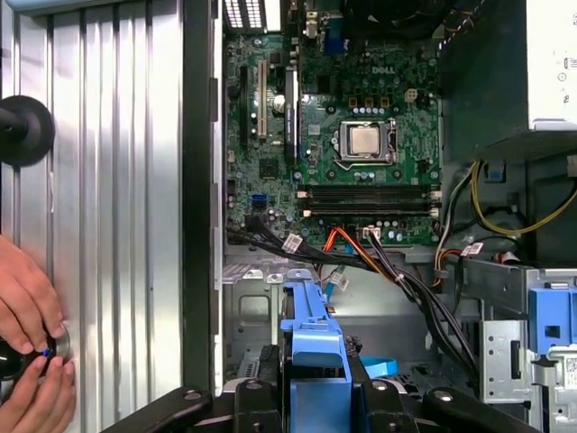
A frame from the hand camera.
the spot at pixel x=80, y=323 camera range (inches) ... 17
the spot at pixel x=475, y=164 depth value (inches) ... 16
the spot at pixel x=41, y=264 depth estimate (inches) ... 17
the spot at pixel x=535, y=193 z distance from camera (inches) ... 16
closer one (the spot at pixel x=79, y=197, the spot at pixel x=529, y=145) ... spot at pixel x=529, y=145
